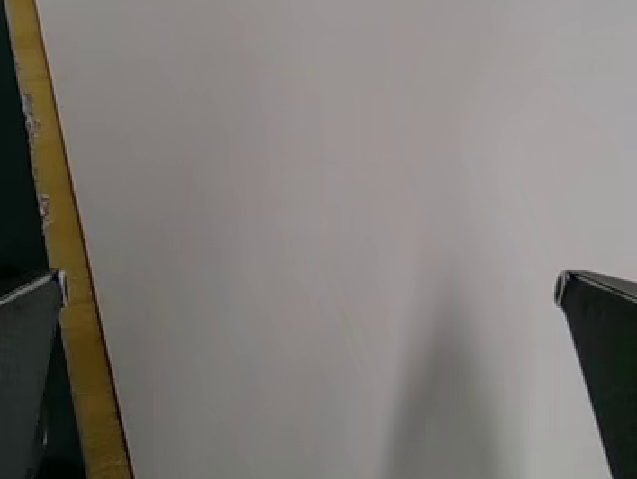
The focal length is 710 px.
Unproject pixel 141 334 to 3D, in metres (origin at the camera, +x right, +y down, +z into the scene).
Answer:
(-0.030, 0.016, 0.119)

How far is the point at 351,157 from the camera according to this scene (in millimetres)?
142

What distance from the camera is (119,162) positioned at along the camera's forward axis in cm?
13.5

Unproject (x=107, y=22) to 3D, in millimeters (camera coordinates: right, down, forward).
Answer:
(-45, -46, 148)

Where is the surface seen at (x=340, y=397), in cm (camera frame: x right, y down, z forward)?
(0.4, 2.6, 11.8)

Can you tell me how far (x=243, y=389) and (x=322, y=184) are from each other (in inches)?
1.72

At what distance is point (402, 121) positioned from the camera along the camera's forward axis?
5.86 inches

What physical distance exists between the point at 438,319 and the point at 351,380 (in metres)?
0.020

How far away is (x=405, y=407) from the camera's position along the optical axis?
11.8cm

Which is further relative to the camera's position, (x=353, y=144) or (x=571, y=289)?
(x=353, y=144)

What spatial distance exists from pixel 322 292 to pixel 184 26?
67mm

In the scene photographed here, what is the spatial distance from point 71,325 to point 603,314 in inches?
3.37

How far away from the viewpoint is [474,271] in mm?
133

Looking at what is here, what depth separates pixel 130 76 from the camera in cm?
14.2

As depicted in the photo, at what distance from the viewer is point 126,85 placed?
14.2cm

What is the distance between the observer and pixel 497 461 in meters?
0.116

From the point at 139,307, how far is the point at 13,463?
0.149 feet

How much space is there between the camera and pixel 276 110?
146mm
